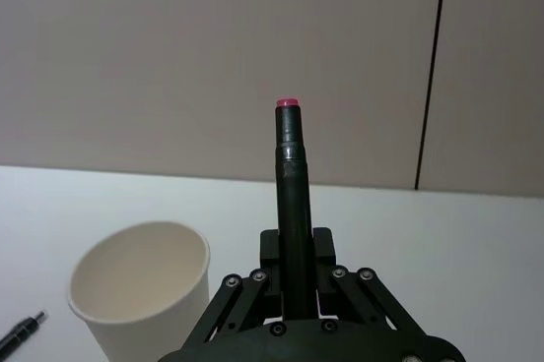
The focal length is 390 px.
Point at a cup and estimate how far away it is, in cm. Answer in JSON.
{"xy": [141, 283], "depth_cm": 28.9}
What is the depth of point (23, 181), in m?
0.54
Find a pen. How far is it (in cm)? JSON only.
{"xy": [291, 175], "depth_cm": 17.3}
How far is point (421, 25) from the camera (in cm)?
40.3
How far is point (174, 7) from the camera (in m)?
0.43
